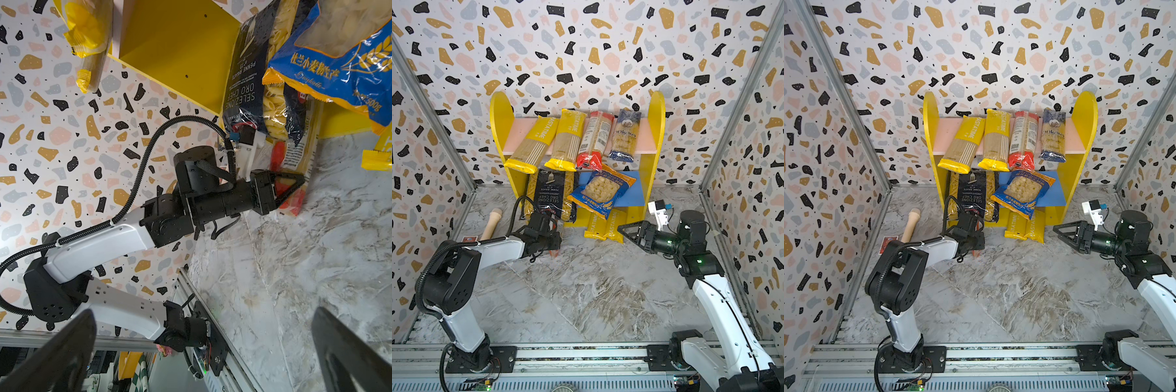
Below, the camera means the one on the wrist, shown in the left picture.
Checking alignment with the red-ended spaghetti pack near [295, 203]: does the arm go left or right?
Right.
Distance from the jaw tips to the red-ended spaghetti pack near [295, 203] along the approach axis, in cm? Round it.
About 30 centimetres.
